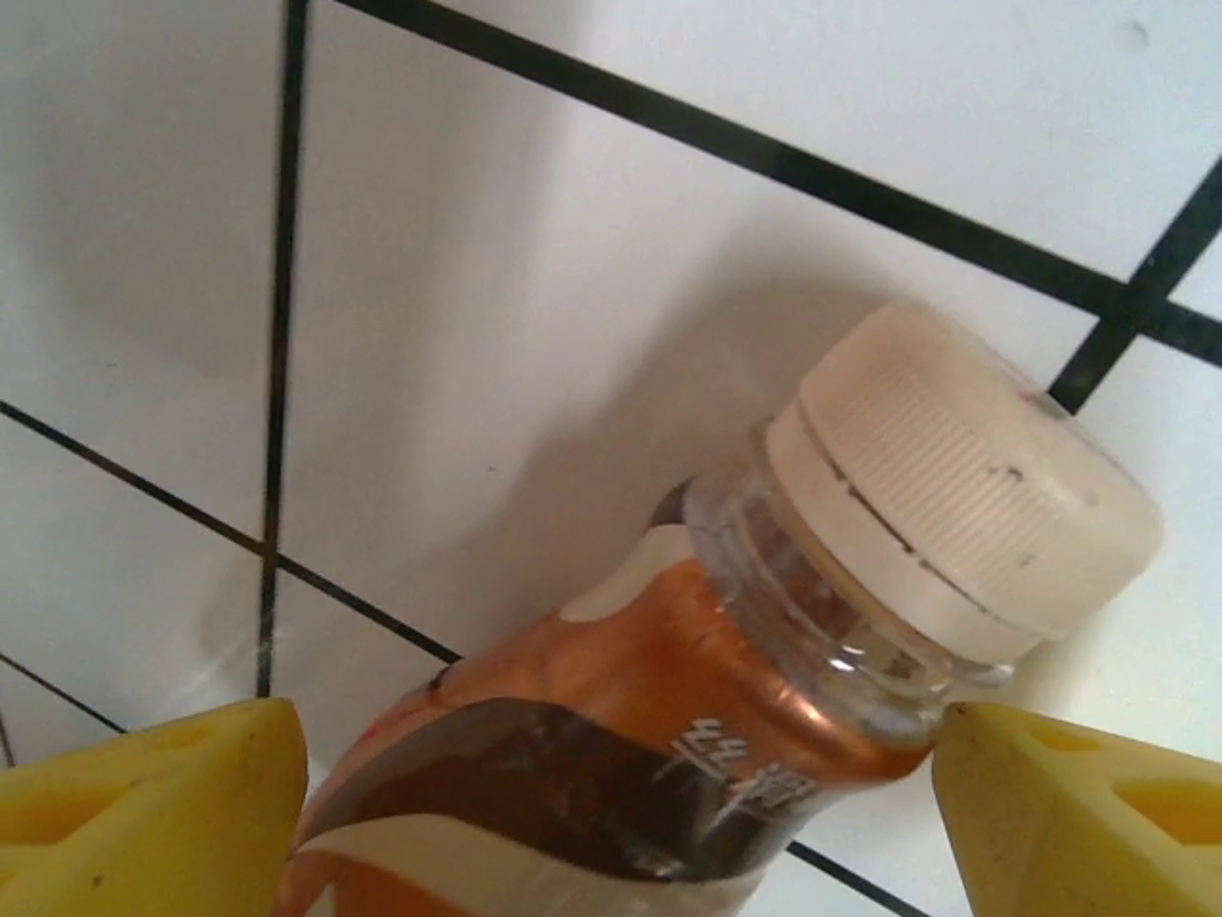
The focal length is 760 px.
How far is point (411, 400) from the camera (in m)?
0.114
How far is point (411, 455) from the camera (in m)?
0.119
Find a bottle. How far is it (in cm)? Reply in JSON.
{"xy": [923, 524], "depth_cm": 5.8}
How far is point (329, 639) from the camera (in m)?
0.151
